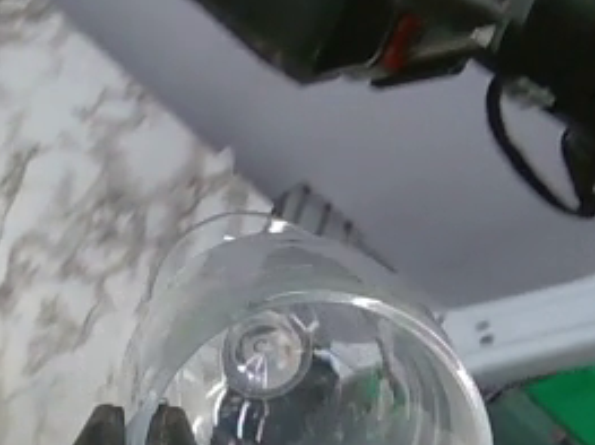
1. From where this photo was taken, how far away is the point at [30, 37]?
about 75.1 centimeters
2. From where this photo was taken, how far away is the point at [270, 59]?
about 33.3 centimeters
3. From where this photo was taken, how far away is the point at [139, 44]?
about 84.6 centimeters
